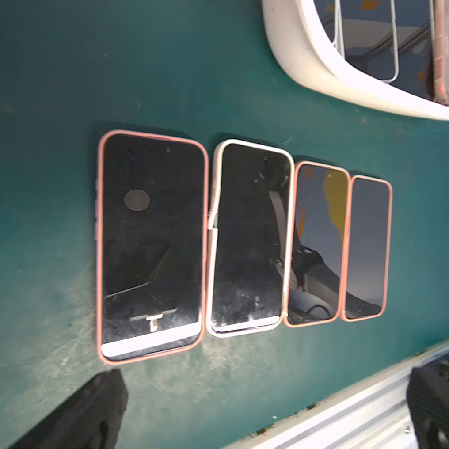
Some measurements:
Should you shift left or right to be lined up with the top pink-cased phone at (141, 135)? Left.
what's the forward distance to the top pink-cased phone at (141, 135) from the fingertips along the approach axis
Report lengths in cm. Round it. 14 cm.
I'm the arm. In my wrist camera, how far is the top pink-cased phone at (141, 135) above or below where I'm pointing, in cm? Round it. Up: 3 cm.
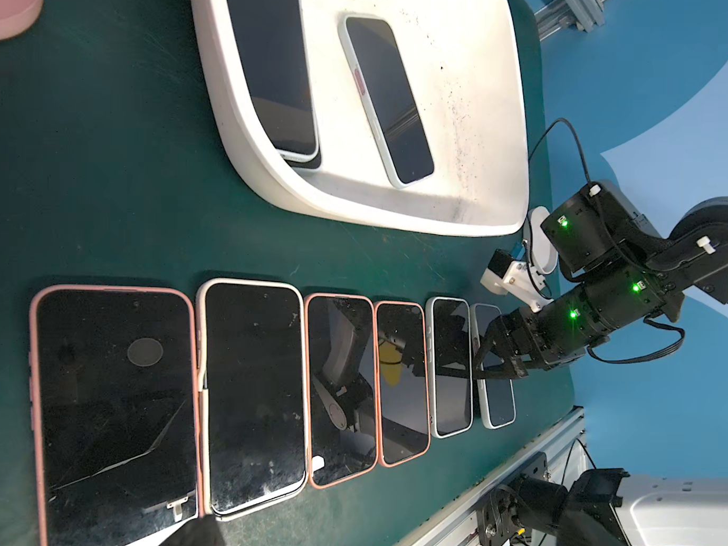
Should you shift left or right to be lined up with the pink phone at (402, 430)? Right.
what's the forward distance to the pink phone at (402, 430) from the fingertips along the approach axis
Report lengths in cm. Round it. 20 cm.
